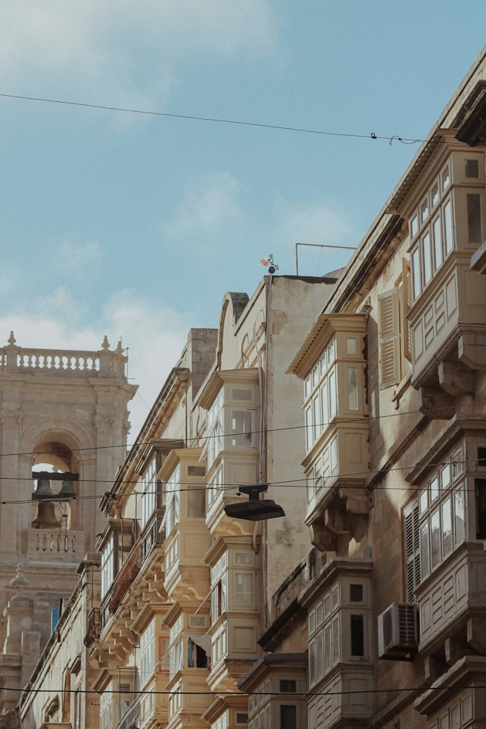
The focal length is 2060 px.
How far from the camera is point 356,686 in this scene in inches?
1181

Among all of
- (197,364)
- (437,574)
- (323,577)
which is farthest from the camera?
(197,364)

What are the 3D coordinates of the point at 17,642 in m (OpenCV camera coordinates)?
(-8.50, 10.49, 77.29)

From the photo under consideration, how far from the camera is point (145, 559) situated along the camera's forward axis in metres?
47.4

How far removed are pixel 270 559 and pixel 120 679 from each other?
556 inches

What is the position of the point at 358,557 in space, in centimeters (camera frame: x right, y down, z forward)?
(174, 291, 3091)

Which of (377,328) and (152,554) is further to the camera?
(152,554)

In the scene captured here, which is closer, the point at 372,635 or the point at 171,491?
the point at 372,635

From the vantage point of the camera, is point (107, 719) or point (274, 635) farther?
point (107, 719)

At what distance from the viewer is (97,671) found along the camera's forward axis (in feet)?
180

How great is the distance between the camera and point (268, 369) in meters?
39.3

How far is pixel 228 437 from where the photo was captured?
129 ft

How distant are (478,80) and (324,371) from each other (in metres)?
6.86

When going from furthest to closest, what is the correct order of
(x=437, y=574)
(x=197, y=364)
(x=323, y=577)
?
(x=197, y=364) → (x=323, y=577) → (x=437, y=574)

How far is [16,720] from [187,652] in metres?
34.8

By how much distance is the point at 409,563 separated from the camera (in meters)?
28.6

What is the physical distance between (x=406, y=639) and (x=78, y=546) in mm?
52995

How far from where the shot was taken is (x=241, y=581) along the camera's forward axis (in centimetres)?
3868

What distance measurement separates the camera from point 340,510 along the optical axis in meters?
31.6

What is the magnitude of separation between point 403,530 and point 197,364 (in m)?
19.2

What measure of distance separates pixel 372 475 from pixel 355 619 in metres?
2.16

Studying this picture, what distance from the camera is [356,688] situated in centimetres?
3000

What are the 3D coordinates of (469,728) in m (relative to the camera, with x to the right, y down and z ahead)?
(2.72, 4.38, 24.74)
